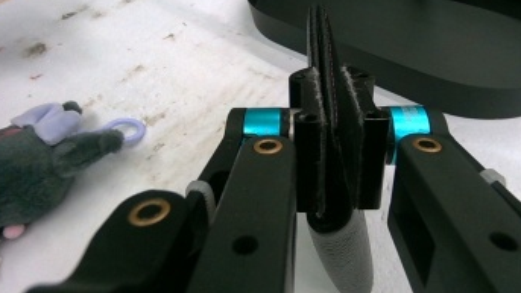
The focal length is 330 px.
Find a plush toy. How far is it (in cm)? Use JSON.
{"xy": [37, 152], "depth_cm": 19.4}
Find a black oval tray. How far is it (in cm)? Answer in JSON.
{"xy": [471, 34], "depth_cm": 27.7}
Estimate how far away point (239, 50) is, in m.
0.31
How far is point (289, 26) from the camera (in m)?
0.27
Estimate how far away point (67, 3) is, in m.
0.43
